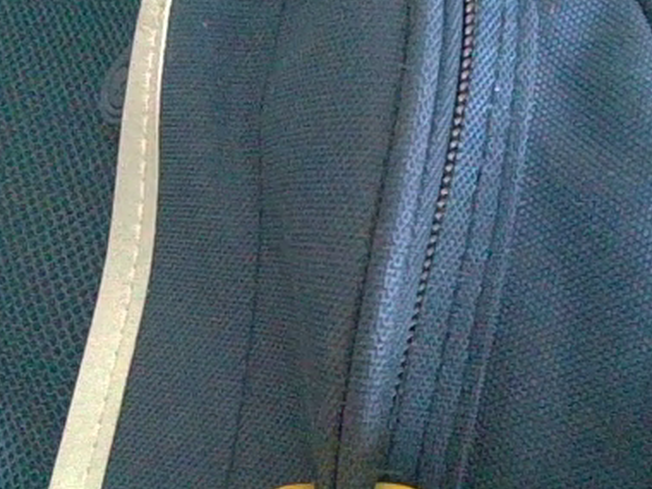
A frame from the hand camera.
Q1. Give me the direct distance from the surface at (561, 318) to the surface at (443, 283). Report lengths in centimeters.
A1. ~2.1 cm

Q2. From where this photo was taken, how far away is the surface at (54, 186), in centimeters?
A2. ~12.4 cm

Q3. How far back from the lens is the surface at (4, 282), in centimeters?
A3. ~12.2 cm

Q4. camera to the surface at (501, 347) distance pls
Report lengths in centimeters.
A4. ~9.5 cm

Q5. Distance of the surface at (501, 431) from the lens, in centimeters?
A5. ~9.3 cm

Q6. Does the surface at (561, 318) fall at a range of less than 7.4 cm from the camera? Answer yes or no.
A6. no

